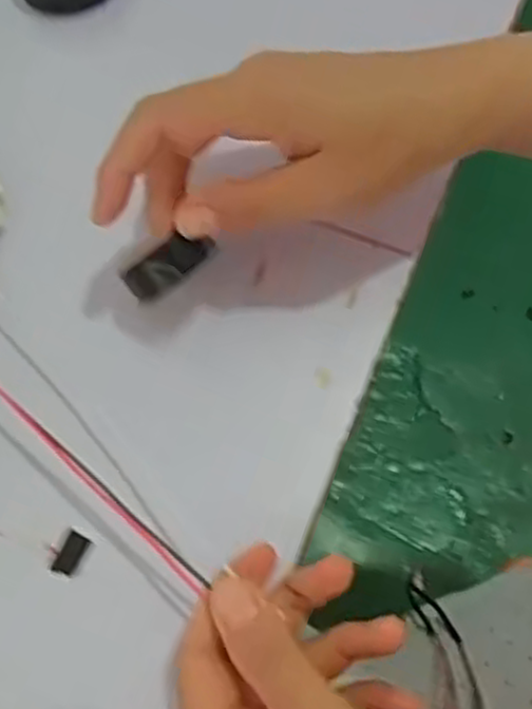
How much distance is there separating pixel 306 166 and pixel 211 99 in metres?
0.043

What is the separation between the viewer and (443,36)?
1.804 meters

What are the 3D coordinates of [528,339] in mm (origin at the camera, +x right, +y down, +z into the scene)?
(391, -24, 1218)

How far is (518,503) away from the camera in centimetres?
111.9

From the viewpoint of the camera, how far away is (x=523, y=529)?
3.635 ft

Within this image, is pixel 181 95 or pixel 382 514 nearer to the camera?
pixel 181 95

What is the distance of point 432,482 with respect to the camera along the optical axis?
113.1 centimetres

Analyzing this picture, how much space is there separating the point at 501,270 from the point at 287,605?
3.321ft

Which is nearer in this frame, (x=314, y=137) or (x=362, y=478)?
(x=314, y=137)

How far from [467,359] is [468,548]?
27.7 cm

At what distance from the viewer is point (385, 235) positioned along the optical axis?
1.229 ft

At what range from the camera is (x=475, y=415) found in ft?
3.872

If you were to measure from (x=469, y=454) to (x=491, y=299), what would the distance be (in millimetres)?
243

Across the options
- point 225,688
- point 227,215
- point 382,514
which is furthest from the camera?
point 382,514

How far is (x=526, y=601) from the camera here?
52.8 cm

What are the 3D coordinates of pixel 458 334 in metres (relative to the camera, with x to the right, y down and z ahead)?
(0.289, -0.030, 1.221)

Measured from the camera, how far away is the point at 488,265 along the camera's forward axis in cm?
122.8

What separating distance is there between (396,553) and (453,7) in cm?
125.1

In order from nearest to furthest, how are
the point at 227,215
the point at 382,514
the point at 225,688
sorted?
the point at 225,688 → the point at 227,215 → the point at 382,514

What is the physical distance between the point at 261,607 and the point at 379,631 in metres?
0.047

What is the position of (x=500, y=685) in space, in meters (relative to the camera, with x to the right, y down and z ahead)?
(0.139, 0.196, 0.492)

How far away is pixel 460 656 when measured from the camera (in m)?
0.512
